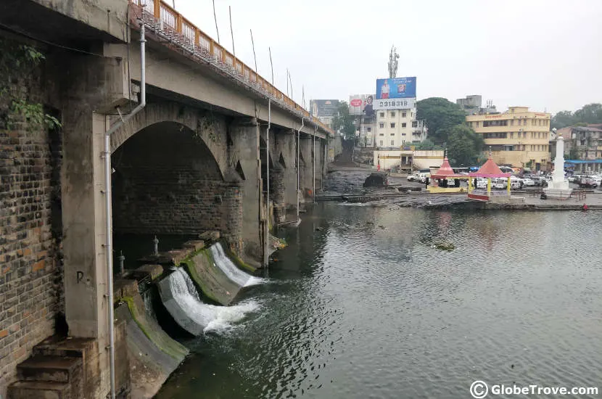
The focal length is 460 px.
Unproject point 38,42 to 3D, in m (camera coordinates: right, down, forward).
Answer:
(-5.07, -3.04, 8.99)

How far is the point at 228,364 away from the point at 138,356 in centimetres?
265

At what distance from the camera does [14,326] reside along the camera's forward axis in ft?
28.1

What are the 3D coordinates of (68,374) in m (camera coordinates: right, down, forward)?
(-4.26, 3.21, 8.52)

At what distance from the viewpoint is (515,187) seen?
61.6m

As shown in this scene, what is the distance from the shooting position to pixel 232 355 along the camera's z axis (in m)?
14.0

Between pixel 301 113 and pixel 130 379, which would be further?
pixel 301 113

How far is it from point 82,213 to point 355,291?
1330 centimetres

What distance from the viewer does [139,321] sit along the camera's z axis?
13172mm

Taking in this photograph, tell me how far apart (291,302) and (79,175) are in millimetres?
11283

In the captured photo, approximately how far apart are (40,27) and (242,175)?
1655 cm

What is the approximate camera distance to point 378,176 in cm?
6669

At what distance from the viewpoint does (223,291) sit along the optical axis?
19250 mm

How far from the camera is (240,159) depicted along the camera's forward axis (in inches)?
978

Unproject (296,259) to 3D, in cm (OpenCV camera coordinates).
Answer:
(-27, 342, 2658)

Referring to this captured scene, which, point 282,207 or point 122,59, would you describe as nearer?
point 122,59

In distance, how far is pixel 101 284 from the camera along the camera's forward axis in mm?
9852

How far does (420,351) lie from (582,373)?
443cm

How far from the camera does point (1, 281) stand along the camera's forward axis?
8297 millimetres

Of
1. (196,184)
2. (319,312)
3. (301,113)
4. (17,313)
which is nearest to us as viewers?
(17,313)

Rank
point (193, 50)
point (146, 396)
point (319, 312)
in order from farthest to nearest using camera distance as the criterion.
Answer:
1. point (319, 312)
2. point (193, 50)
3. point (146, 396)

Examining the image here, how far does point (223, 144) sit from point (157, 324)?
11.7 m

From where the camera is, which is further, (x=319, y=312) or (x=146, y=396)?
(x=319, y=312)
